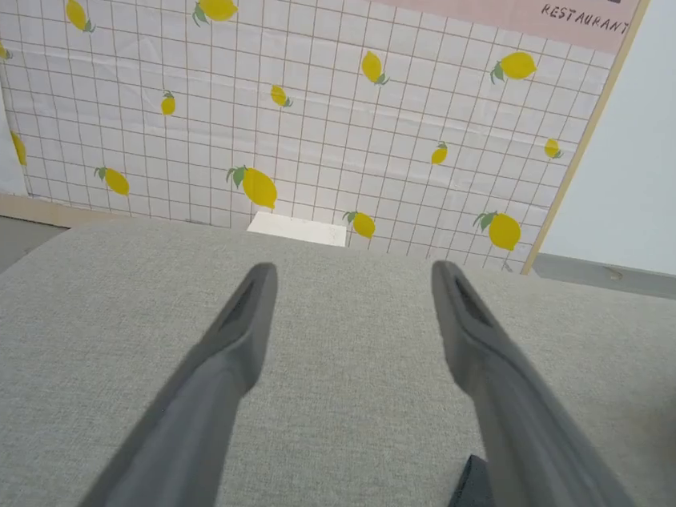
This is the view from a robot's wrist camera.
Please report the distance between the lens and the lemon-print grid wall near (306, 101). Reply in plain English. Around 0.793 metres.
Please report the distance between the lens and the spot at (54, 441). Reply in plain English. Around 0.193 metres.
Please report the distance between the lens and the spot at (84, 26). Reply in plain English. Around 0.734 metres.
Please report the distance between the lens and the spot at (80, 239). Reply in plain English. Around 0.369 metres.
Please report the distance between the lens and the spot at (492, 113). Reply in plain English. Around 0.790 metres.
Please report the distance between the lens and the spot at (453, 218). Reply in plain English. Around 0.908 metres.
